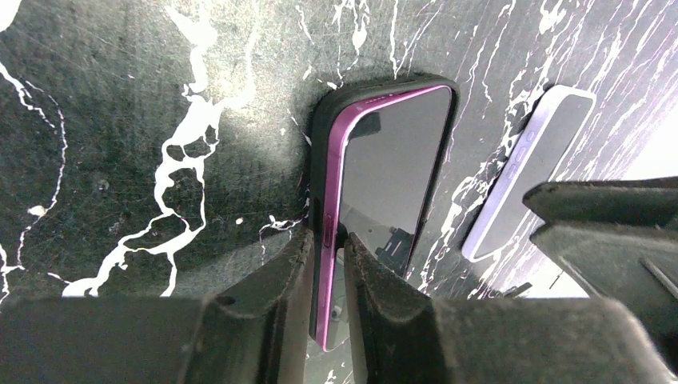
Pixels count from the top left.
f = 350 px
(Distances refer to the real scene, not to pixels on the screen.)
The distance of the point at [333, 270] from the point at [88, 48] is about 117 mm.
From the lens, the point at [333, 270] is about 155 mm away.
Depth comparison of the point at [420, 229] and the point at [405, 347]: the farther is the point at [420, 229].
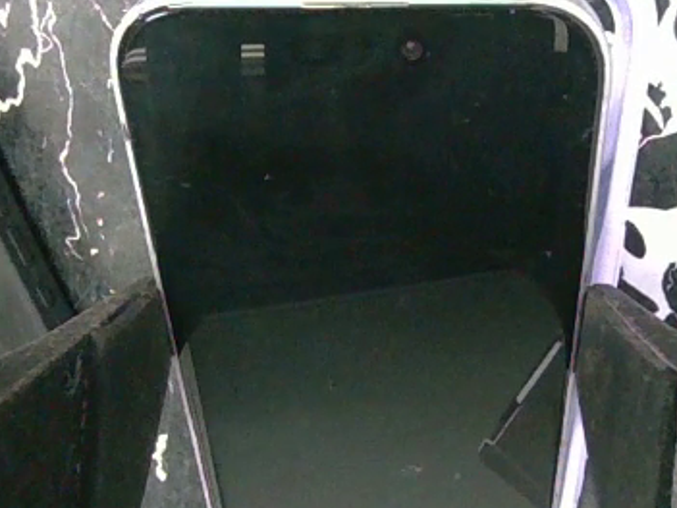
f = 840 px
The distance of the point at [650, 84] from the point at [550, 56] is about 35 mm.
From the lens, the point at [288, 383] is about 155 mm away.
Depth comparison of the point at [91, 74] and the point at [583, 398]: the farther is the point at [91, 74].
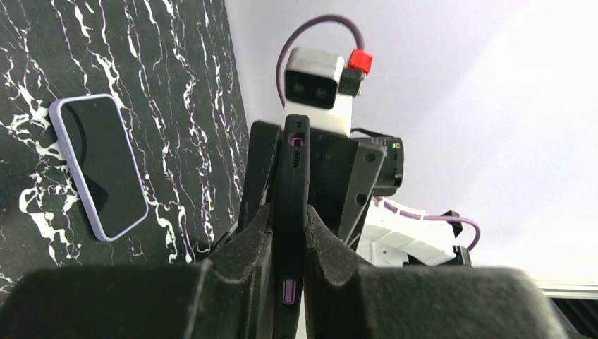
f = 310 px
The distance of the point at [520, 167] from the point at [491, 78] is about 227 mm.
From the lens, the point at [65, 114] is about 282 mm away.
Depth comparison of the point at [346, 122] and the point at [185, 44]: the farther is the point at [185, 44].
